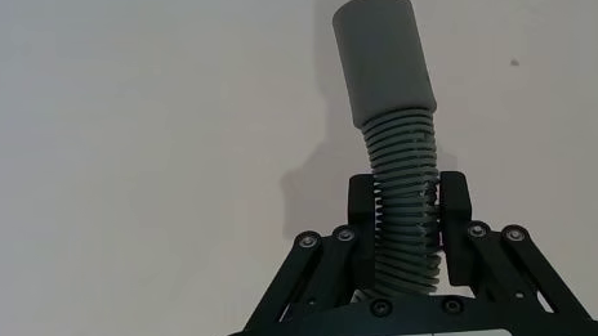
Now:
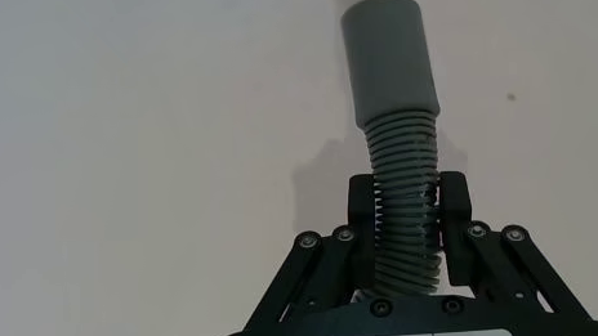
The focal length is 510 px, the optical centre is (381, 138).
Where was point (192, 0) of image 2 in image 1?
out of view
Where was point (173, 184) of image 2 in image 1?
[190, 134]
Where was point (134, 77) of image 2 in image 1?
[150, 31]
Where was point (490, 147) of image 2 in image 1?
[495, 106]
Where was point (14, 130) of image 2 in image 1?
[34, 80]
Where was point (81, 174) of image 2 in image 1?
[101, 123]
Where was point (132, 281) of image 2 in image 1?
[153, 225]
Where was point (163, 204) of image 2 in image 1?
[181, 152]
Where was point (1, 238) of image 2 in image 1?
[24, 184]
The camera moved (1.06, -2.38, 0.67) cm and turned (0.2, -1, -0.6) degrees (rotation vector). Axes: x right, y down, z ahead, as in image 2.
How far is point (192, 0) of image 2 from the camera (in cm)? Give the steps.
Same point in image 1: out of view, so can't triangulate
Depth by eye: about 25.3 cm
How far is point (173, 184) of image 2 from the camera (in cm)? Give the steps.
Same point in image 1: (190, 134)
Lens distortion: small
Corrected for the turn = (190, 134) rotated by (-0.2, 1, 0.6) degrees = (200, 134)
Disparity in y = 134 - 184 = -50 px
Pixels from centre = 134 - 138 = -4 px
Depth = (focal length * move down - pixels from centre * move ahead) / disparity = (510 * (-2.38) - (-4) * 0.67) / (-50) = (-1213.8 - (-2.68)) / (-50) = -1211.12 / (-50) = 24.2 cm
